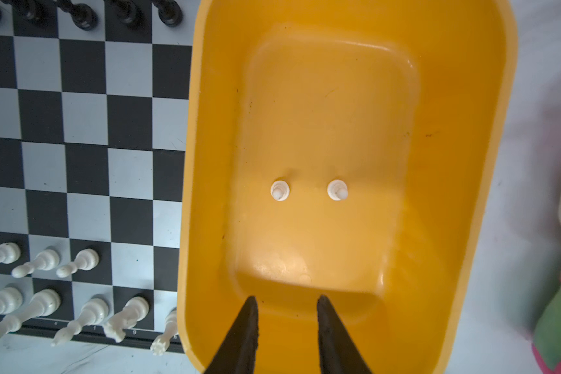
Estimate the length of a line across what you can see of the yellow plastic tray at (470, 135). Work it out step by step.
Real span ~ 16.3 cm
Opposite edges: (184, 181), (485, 204)
Apparent span = sqrt((485 - 184)**2 + (204 - 181)**2) = 302 px
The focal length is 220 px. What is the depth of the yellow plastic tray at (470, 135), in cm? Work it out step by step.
Distance from the camera = focal length * real span / apparent span = 220 * 16.3 / 302 = 11.9 cm
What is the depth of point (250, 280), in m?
0.19
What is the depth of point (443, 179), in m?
0.14
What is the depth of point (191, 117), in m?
0.12
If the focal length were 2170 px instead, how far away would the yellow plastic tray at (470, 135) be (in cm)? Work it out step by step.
Distance from the camera = focal length * real span / apparent span = 2170 * 16.3 / 302 = 117.1 cm
